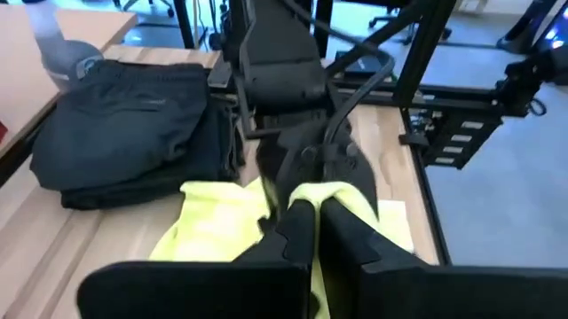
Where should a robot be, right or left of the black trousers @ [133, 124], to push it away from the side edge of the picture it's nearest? Left
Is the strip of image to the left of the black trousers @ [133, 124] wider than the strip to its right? No
